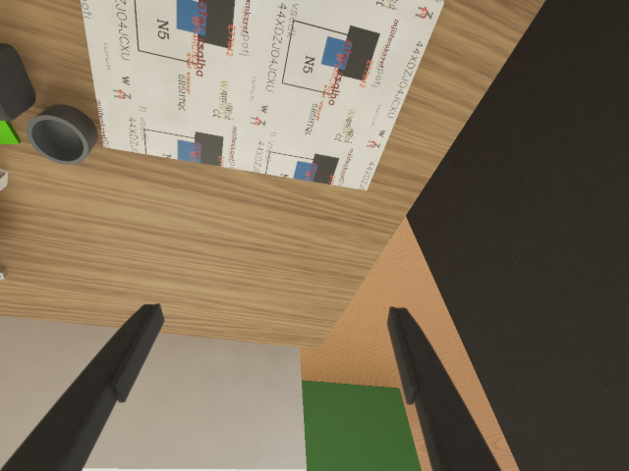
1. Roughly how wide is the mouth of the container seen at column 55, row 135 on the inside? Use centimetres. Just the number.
4
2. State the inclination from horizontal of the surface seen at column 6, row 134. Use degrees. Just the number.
1
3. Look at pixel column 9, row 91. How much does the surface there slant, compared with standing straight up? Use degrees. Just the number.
0
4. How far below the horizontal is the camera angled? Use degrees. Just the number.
48
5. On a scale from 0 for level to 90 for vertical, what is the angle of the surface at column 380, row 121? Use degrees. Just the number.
0
